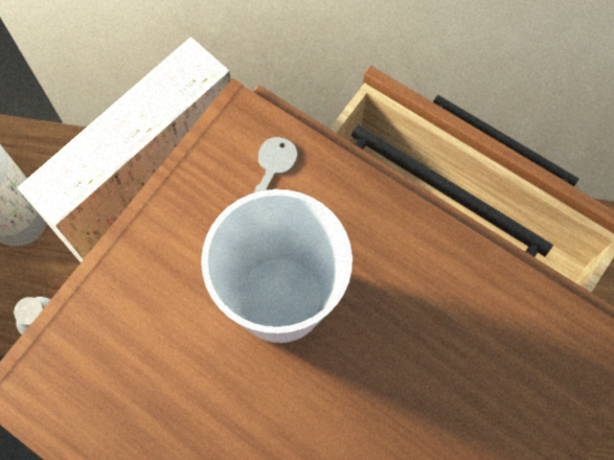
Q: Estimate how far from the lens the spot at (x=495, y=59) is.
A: 1220 mm
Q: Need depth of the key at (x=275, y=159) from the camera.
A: 556 mm
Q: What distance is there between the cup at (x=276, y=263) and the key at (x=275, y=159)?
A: 74 mm
